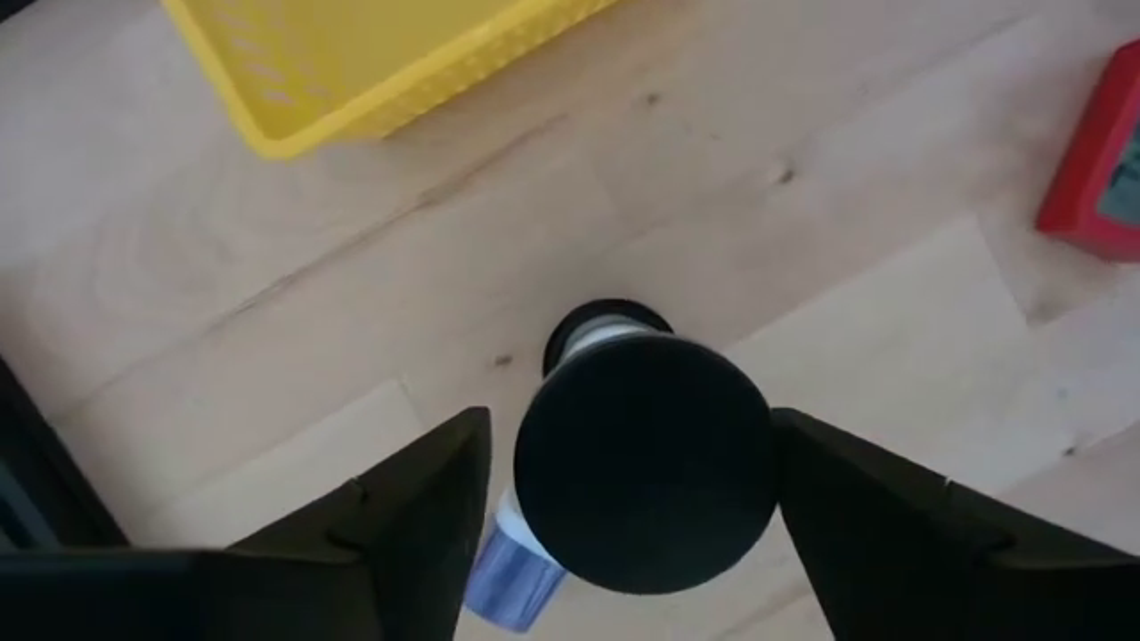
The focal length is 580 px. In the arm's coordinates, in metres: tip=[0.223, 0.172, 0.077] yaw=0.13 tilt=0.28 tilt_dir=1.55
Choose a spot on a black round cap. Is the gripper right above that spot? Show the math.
Black round cap: at (647, 447)
Spot straight below the gripper: (627, 427)
Offset right in the image ≈ 0.001 m
Offset up in the image ≈ 0.001 m
Image right, in the arm's axes = (cos(yaw), sin(yaw)) = (cos(0.13), sin(0.13)) = (0.992, 0.130)
Image up, in the arm's axes = (-sin(yaw), cos(yaw)) = (-0.130, 0.992)
Move = offset right × image right + offset up × image up = 0.001 × (0.992, 0.130) + 0.001 × (-0.130, 0.992) = (0.001, 0.001) m
Target = tip + move = (0.223, 0.172) + (0.001, 0.001) = (0.224, 0.173) m
Distance to move = √(0.001² + 0.001²) = 0.001 m
Lined up (within 0.02 m)? 0.001 < 0.02, so yes
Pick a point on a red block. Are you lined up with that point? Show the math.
Red block: at (1091, 210)
Spot straight below the gripper: (627, 427)
Offset right in the image ≈ 0.151 m
Offset up in the image ≈ 0.049 m
Image right, in the arm's axes = (cos(yaw), sin(yaw)) = (cos(0.13), sin(0.13)) = (0.992, 0.130)
Image up, in the arm's axes = (-sin(yaw), cos(yaw)) = (-0.130, 0.992)
Move = offset right × image right + offset up × image up = 0.151 × (0.992, 0.130) + 0.049 × (-0.130, 0.992) = (0.143, 0.068) m
Target = tip + move = (0.223, 0.172) + (0.143, 0.068) = (0.366, 0.240) m
Distance to move = √(0.143² + 0.068²) = 0.158 m
Lined up (within 0.02 m)? 0.158 ≥ 0.02, so no
